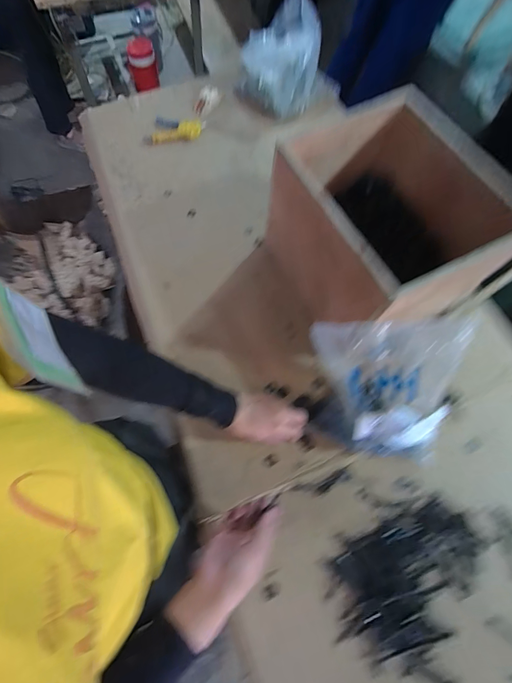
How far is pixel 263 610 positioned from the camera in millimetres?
485

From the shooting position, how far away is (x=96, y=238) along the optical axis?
5.291ft

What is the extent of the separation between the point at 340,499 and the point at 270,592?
7.01 inches

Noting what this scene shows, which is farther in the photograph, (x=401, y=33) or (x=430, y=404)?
(x=401, y=33)

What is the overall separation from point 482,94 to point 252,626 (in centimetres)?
162.0

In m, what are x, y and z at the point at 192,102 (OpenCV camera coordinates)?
(-0.179, -0.642, 0.883)

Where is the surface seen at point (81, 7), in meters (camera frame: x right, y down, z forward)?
(-0.620, -1.169, 1.119)

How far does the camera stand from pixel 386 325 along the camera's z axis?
50.1 cm

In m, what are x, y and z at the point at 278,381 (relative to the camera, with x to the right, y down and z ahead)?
(0.036, 0.075, 0.629)

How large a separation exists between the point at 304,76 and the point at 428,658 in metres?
1.177

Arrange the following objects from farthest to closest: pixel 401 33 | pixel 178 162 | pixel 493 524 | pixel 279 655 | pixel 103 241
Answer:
pixel 103 241 > pixel 401 33 > pixel 178 162 > pixel 493 524 > pixel 279 655

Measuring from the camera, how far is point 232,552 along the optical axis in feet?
1.340

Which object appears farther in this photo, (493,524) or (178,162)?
(178,162)

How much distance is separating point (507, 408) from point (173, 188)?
829 mm

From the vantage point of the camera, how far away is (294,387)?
2.055ft

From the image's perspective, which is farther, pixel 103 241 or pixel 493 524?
pixel 103 241

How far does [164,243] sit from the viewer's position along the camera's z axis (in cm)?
75.4

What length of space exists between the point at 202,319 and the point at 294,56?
2.278 feet

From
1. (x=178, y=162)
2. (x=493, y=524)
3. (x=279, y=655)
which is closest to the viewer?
(x=279, y=655)

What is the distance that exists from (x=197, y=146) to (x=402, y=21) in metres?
0.999

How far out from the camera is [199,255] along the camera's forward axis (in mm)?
742

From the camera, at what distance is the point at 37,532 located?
18.4cm

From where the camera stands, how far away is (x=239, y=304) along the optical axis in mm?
689
